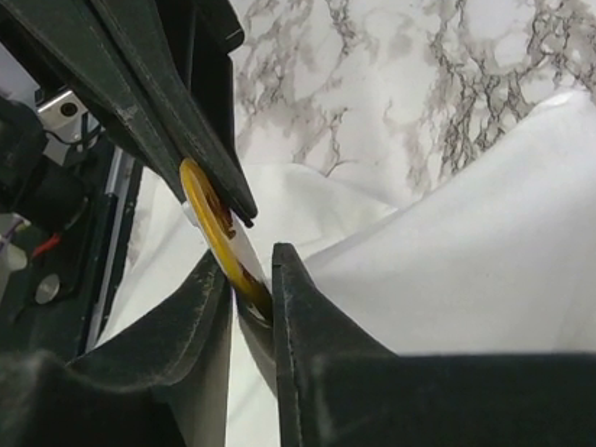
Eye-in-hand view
The brooch @ (213, 213) lies roughly 2cm from the fingertips.
